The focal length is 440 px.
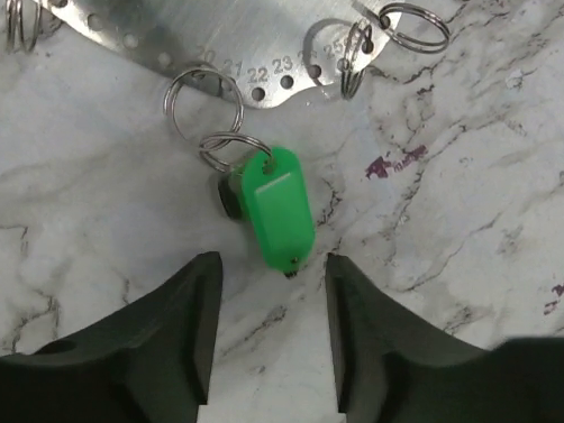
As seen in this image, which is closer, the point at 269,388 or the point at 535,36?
the point at 535,36

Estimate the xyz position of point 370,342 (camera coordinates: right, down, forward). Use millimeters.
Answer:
(17, 25, 83)

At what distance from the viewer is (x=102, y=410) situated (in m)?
0.06

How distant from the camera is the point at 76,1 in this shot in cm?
11.5

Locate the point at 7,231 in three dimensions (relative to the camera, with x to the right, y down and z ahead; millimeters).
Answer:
(-83, 6, 134)

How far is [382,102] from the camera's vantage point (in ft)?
0.49

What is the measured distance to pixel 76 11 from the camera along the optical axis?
0.12 metres

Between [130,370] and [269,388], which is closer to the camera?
[130,370]

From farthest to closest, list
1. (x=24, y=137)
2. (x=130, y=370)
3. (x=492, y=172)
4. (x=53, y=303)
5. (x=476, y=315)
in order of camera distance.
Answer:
(x=476, y=315) → (x=492, y=172) → (x=53, y=303) → (x=24, y=137) → (x=130, y=370)

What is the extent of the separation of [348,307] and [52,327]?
0.10m

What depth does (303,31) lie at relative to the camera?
0.13 m

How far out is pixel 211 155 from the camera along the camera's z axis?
0.14 meters

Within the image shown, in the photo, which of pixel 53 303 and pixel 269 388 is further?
pixel 269 388

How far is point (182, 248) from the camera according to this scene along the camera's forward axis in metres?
0.15

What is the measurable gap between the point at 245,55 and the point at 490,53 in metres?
0.09

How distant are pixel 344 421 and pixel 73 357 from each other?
0.18 metres

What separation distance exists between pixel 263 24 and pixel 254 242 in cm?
7.3

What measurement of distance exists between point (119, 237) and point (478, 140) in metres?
0.14

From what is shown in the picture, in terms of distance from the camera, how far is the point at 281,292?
172 millimetres

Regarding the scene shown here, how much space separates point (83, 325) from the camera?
0.15 metres

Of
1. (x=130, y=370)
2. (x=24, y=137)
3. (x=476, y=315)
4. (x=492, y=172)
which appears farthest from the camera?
(x=476, y=315)

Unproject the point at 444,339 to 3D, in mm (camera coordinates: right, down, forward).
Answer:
(29, 23, 78)

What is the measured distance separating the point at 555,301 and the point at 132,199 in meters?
0.21
